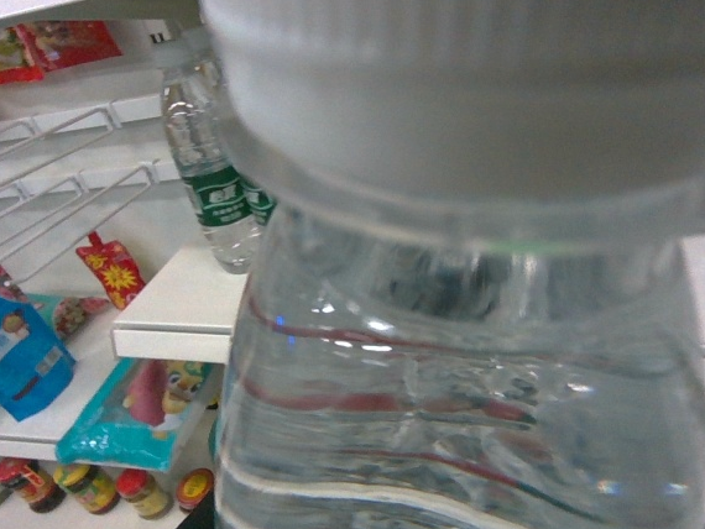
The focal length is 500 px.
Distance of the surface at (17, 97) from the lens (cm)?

77.3

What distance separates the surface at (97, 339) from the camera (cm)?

90.8

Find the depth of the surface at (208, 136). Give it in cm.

44.8

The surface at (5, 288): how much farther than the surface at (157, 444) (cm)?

12.2

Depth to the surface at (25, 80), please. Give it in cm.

75.2

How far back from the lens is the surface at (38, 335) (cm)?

78.9

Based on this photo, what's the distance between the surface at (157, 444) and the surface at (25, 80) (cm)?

57.7

